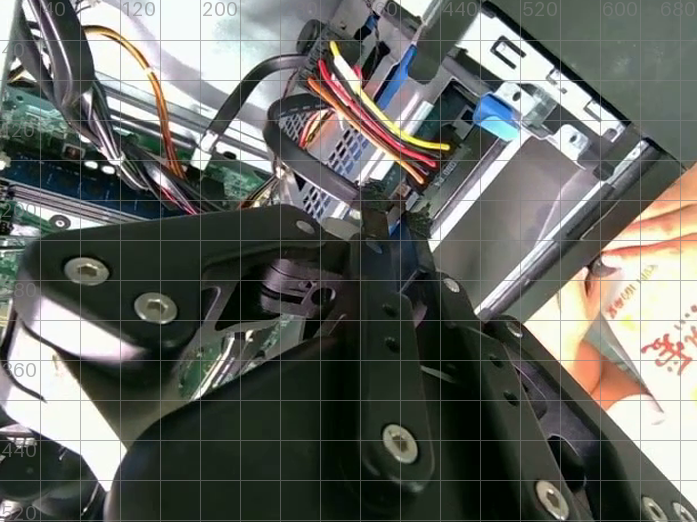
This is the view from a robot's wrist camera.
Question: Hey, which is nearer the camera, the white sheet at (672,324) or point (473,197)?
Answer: point (473,197)

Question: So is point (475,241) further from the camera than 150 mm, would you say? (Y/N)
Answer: Y

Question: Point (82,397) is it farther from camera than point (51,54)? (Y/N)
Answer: N

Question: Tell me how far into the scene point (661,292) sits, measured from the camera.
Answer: 601 mm

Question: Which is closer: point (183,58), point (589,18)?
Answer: point (589,18)

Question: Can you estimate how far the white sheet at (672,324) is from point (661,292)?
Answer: 44 mm

